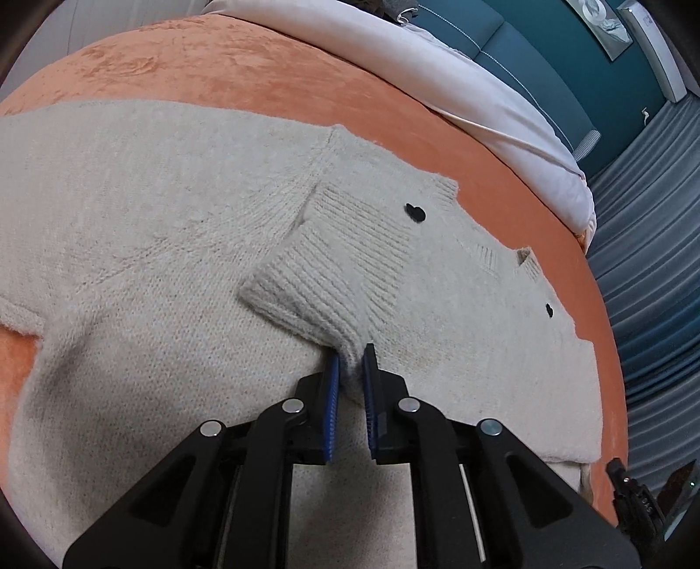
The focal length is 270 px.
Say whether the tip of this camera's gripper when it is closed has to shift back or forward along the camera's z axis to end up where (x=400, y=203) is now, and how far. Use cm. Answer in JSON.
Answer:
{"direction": "forward", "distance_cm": 6.6}

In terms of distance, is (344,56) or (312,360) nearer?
(312,360)

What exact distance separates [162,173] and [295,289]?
4.04 inches

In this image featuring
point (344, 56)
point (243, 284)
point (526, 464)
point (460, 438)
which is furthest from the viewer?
point (344, 56)

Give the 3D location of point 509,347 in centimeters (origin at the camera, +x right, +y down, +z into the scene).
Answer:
(13.0, 5.0, 18.7)

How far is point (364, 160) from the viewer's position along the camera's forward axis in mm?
197

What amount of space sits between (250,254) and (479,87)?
738 millimetres

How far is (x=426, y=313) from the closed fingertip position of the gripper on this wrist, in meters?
0.054

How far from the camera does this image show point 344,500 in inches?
3.36

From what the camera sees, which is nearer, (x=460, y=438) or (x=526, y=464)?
(x=526, y=464)

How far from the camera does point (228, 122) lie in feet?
0.498

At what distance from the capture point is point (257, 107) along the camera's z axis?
19.1 cm

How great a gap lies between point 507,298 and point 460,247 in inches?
2.77

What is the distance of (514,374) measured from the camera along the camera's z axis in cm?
17.6

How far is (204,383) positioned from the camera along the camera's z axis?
8.4cm

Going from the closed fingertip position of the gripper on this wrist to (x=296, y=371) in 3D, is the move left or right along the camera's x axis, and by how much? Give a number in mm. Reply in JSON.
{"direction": "left", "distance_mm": 21}

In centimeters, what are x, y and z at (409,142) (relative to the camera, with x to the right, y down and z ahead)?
(7.7, -18.4, 30.5)

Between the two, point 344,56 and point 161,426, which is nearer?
point 161,426

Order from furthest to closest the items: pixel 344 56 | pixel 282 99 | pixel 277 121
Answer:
1. pixel 344 56
2. pixel 282 99
3. pixel 277 121

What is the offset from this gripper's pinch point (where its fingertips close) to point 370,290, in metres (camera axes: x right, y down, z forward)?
(0.011, -0.032, 0.008)

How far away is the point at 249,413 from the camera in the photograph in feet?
0.284

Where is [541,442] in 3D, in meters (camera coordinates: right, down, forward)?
(0.169, 0.138, 0.160)

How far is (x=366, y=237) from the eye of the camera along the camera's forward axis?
0.514ft

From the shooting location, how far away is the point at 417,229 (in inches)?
7.52

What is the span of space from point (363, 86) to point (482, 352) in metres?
0.443

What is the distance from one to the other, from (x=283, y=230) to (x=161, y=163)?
8.8cm

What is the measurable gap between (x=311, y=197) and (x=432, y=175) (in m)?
0.148
